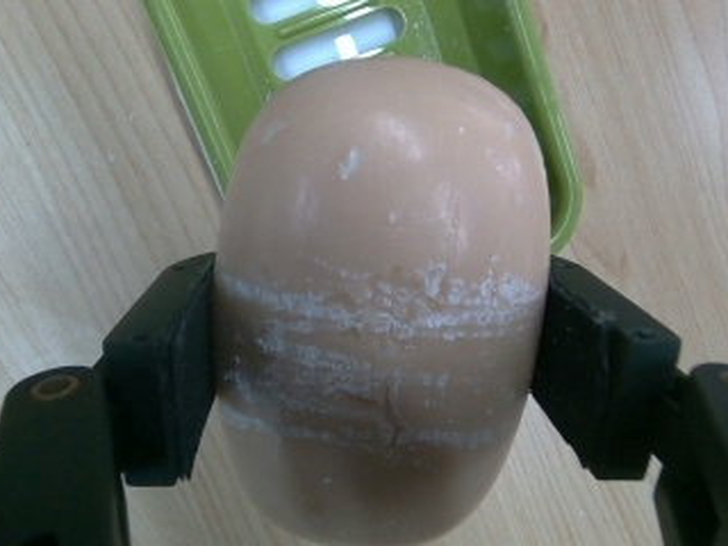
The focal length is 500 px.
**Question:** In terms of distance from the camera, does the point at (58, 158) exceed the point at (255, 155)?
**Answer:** yep

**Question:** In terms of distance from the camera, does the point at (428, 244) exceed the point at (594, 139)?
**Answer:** nope

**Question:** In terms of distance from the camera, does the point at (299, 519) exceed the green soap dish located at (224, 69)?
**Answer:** nope

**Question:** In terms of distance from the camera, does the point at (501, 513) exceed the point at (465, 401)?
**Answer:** yep

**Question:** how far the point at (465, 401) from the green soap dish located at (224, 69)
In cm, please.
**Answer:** 11.8

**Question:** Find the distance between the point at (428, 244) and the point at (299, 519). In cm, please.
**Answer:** 5.6

